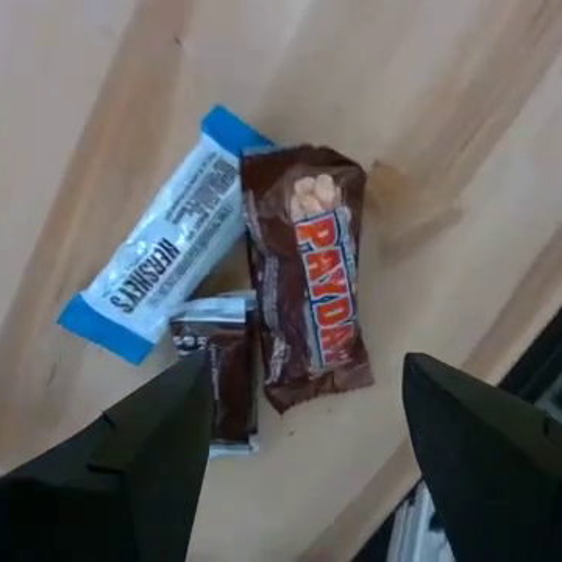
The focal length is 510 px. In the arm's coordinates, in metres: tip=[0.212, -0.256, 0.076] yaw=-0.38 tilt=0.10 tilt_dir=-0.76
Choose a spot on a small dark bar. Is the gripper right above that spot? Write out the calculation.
Small dark bar: at (228, 375)
Going straight down, the gripper lands at: (279, 278)
Error right in the image ≈ -0.017 m
Error up in the image ≈ -0.040 m
Image right, in the arm's axes = (cos(yaw), sin(yaw)) = (cos(-0.38), sin(-0.38)) = (0.929, -0.371)
Image up, in the arm's axes = (-sin(yaw), cos(yaw)) = (0.371, 0.929)
Move = error right × image right + error up × image up = -0.017 × (0.929, -0.371) + (-0.040) × (0.371, 0.929) = (-0.031, -0.031) m
Target = tip + move = (0.212, -0.256) + (-0.031, -0.031) = (0.181, -0.287) m
Length of the move = √((-0.031)² + (-0.031)²) = 0.044 m
Lined up (within 0.02 m)? 0.044 ≥ 0.02, so no
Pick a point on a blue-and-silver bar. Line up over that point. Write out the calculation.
Blue-and-silver bar: at (160, 236)
Going straight down, the gripper lands at: (279, 278)
Error right in the image ≈ -0.038 m
Error up in the image ≈ 0.012 m
Image right, in the arm's axes = (cos(yaw), sin(yaw)) = (cos(-0.38), sin(-0.38)) = (0.929, -0.371)
Image up, in the arm's axes = (-sin(yaw), cos(yaw)) = (0.371, 0.929)
Move = error right × image right + error up × image up = -0.038 × (0.929, -0.371) + 0.012 × (0.371, 0.929) = (-0.031, 0.025) m
Target = tip + move = (0.212, -0.256) + (-0.031, 0.025) = (0.181, -0.231) m
Length of the move = √((-0.031)² + 0.025²) = 0.040 m
Already lined up (within 0.02 m)? 0.040 ≥ 0.02, so no
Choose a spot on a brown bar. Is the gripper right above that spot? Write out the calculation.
Brown bar: at (309, 266)
Going straight down, the gripper lands at: (279, 278)
Error right in the image ≈ 0.009 m
Error up in the image ≈ 0.005 m
Image right, in the arm's axes = (cos(yaw), sin(yaw)) = (cos(-0.38), sin(-0.38)) = (0.929, -0.371)
Image up, in the arm's axes = (-sin(yaw), cos(yaw)) = (0.371, 0.929)
Move = error right × image right + error up × image up = 0.009 × (0.929, -0.371) + 0.005 × (0.371, 0.929) = (0.010, 0.001) m
Target = tip + move = (0.212, -0.256) + (0.010, 0.001) = (0.222, -0.255) m
Length of the move = √(0.010² + 0.001²) = 0.010 m
Lined up (within 0.02 m)? 0.010 < 0.02, so yes
